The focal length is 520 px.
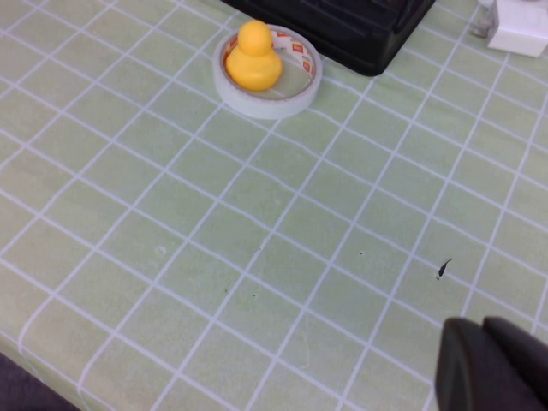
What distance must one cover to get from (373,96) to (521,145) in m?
0.133

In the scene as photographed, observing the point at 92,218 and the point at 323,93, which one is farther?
the point at 323,93

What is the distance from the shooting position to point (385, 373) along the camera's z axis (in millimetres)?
339

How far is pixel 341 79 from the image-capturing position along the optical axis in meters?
0.464

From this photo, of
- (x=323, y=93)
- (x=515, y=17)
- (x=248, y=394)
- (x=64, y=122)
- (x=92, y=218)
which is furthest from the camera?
(x=515, y=17)

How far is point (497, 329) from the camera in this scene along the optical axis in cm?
10.8

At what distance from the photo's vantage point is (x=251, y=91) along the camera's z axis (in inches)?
17.40

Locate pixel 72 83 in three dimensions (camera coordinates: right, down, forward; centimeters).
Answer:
(-16.3, -11.0, 42.8)

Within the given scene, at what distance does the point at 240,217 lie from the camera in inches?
15.09

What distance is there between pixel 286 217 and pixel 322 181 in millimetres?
45

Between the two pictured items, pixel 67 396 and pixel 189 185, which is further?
pixel 189 185

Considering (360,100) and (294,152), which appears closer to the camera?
(294,152)

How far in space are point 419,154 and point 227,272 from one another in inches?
7.55

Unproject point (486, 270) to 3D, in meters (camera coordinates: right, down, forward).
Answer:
(0.158, 0.039, 0.385)

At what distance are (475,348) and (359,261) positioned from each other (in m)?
0.278

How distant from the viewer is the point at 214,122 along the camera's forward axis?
0.424 m

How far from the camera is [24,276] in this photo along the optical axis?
0.343 meters

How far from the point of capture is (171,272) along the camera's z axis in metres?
0.356

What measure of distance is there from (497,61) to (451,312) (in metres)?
0.270

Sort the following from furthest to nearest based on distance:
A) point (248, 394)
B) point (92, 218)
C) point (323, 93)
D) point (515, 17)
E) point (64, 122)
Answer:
point (515, 17) > point (323, 93) > point (64, 122) > point (92, 218) > point (248, 394)

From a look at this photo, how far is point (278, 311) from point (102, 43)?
282mm

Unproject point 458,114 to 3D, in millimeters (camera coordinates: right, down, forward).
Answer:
(164, -91, 460)

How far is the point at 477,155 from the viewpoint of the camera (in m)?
0.439
